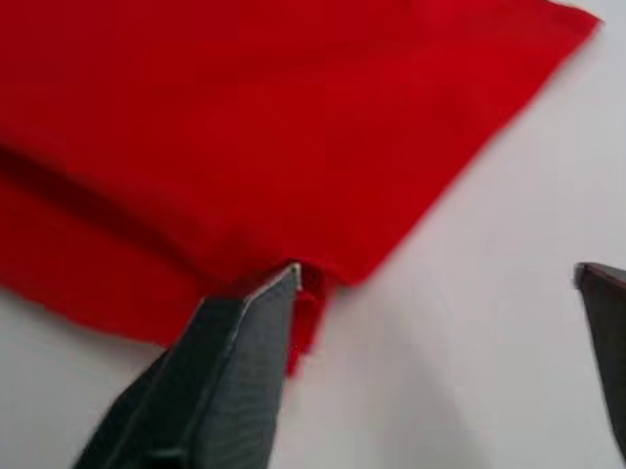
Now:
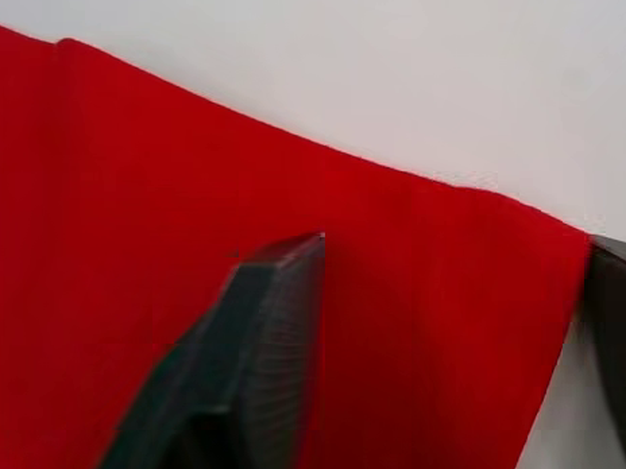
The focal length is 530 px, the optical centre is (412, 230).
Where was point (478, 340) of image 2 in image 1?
[441, 22]
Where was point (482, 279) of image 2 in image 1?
[443, 7]
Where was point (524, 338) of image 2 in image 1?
[458, 23]
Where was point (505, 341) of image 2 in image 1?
[451, 23]
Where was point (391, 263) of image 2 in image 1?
[407, 1]
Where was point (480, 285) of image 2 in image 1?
[442, 8]
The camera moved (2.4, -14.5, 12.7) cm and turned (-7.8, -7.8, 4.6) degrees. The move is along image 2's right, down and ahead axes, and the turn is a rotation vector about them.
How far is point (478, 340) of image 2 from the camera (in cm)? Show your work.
Match in image 1: (441, 22)
Lens distortion: small
With the camera's turn undone = (441, 22) rotated by (7.8, 7.8, -4.6) degrees = (497, -76)
Parallax in y = -76 − 340 = -416 px
Pixels from centre = -76 − 230 = -306 px
Depth = (focal length × move down − pixels from centre × move ahead) / parallax = (530 × (-14.5) − (-306) × 12.7) / (-416) = (-7685 − (-3886.2)) / (-416) = -3798.8 / (-416) = 9.1 cm
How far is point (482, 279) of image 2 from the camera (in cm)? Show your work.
Match in image 1: (443, 7)
Lens distortion: small
With the camera's turn undone = (443, 7) rotated by (7.8, 7.8, -4.6) degrees = (499, -93)
Parallax in y = -93 − 279 = -372 px
Pixels from centre = -93 − 230 = -323 px
Depth = (focal length × move down − pixels from centre × move ahead) / parallax = (530 × (-14.5) − (-323) × 12.7) / (-372) = (-7685 − (-4102.1)) / (-372) = -3582.9 / (-372) = 9.6 cm
